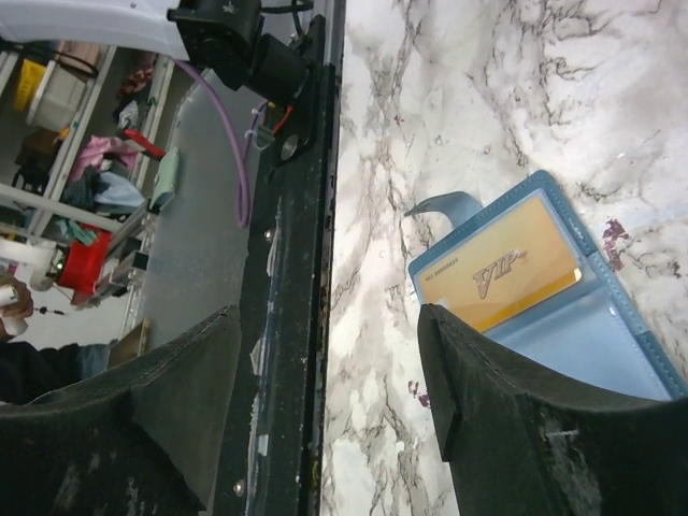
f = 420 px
camera to the point at (241, 102) distance pls
[cm] Just the number.
65.3
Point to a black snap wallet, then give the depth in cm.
not visible
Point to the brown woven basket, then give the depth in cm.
brown woven basket not visible
